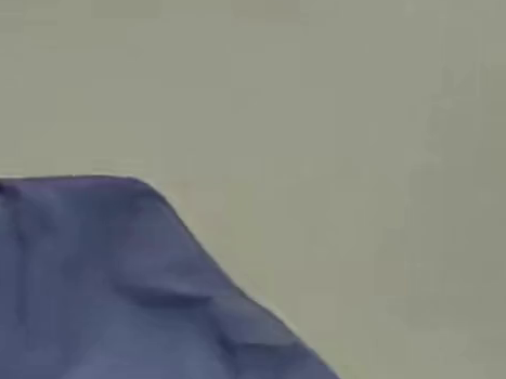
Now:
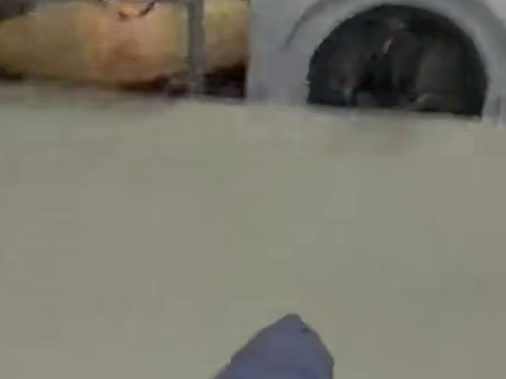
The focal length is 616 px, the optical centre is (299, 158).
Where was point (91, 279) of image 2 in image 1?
[169, 32]
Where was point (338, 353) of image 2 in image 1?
[478, 122]
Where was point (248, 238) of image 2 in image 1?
[356, 4]
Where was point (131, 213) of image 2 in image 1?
out of view
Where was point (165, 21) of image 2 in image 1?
out of view
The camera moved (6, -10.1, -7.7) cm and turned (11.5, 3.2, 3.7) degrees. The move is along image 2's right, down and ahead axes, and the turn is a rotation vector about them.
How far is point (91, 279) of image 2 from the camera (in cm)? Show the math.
Match in image 1: (169, 32)
Lens distortion: too large to triangulate
Estimated depth ≈ 50.3 cm
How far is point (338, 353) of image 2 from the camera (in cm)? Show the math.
Match in image 1: (478, 122)
Lens distortion: too large to triangulate
Estimated depth ≈ 44.6 cm
